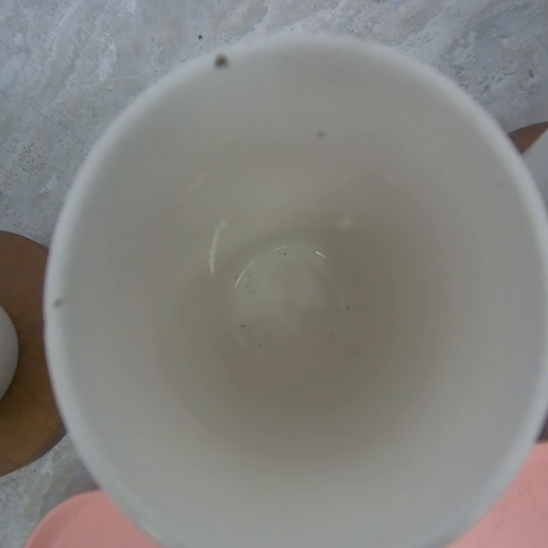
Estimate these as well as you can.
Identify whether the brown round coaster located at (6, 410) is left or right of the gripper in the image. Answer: Left
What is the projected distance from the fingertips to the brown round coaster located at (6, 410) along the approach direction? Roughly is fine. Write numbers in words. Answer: Six centimetres
